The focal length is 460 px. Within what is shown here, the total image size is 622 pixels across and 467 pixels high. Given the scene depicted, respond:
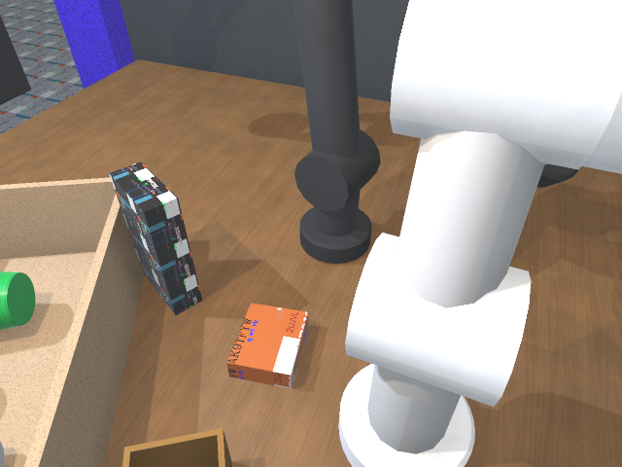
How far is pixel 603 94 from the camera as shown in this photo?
0.214 metres

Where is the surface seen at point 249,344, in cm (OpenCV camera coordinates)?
(-6.9, 12.4, 51.0)

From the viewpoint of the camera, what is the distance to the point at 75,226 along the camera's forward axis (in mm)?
628

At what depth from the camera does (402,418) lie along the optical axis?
38.0cm

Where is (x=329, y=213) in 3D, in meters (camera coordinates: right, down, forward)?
(0.025, -0.027, 0.611)

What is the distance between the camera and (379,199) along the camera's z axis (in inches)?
29.85

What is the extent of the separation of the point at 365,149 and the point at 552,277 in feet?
1.024

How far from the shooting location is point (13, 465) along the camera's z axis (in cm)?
43.8

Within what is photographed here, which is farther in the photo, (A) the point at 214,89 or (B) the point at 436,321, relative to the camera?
(A) the point at 214,89

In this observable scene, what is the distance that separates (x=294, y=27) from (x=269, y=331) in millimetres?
745

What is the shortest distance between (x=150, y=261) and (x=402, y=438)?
0.346m

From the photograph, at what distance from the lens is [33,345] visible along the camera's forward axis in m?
0.540

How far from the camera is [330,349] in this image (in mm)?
539

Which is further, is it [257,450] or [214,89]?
[214,89]

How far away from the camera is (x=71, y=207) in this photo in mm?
607

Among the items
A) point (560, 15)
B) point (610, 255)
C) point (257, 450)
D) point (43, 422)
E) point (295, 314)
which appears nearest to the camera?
point (560, 15)

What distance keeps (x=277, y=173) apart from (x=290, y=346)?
38.8cm
